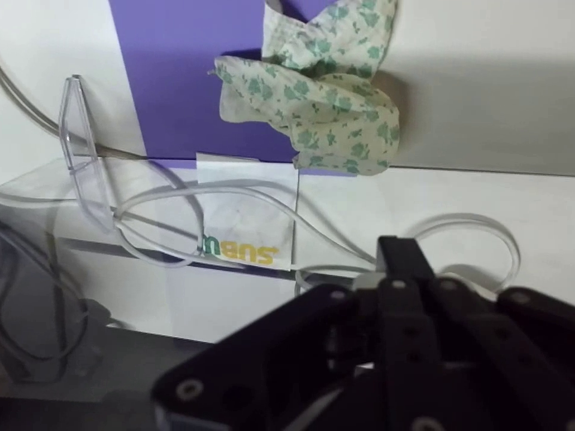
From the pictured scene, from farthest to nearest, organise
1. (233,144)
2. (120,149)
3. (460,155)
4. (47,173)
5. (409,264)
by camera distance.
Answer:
(47,173), (120,149), (233,144), (460,155), (409,264)

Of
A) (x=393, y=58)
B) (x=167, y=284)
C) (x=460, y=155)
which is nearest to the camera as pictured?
(x=393, y=58)

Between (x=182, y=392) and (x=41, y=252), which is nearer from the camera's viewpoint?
(x=182, y=392)

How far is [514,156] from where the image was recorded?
45.6 cm

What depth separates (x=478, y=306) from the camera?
114mm

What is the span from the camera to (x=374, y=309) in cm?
12.2

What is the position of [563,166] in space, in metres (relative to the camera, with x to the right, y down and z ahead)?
(0.295, -0.053, 0.450)

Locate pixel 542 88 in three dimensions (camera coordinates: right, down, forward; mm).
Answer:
(251, -126, 416)

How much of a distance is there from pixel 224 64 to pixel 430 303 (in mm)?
387

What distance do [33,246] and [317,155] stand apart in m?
0.44

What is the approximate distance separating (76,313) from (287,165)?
0.43 m

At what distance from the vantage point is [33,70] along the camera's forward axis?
52.8 cm

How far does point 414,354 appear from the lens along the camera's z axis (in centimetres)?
8.9

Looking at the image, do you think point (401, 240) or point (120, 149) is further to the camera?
point (120, 149)

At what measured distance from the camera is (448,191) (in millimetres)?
493

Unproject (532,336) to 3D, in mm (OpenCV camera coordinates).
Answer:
(63, 31, 108)

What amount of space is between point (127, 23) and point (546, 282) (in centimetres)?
56.9

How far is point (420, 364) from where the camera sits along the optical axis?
8.5cm

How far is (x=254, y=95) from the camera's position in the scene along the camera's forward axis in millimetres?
438

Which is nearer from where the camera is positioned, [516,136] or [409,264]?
[409,264]

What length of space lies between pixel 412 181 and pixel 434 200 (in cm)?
3.6

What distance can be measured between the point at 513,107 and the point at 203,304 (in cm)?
49.2

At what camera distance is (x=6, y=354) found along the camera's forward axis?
27.46 inches
